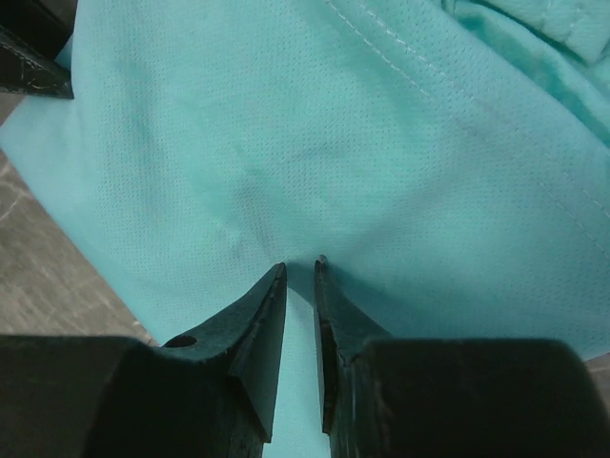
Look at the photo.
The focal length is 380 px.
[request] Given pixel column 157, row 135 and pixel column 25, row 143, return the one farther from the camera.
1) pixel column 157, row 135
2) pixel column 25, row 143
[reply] 2
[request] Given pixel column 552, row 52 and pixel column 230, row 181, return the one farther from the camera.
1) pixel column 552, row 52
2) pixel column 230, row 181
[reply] 2
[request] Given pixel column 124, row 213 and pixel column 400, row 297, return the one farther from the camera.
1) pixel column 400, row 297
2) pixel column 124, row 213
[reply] 2
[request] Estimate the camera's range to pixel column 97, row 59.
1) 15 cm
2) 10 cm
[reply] 1
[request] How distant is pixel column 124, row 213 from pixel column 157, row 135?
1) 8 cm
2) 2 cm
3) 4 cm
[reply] 3
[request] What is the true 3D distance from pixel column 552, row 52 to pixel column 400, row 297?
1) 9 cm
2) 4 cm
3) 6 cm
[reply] 1
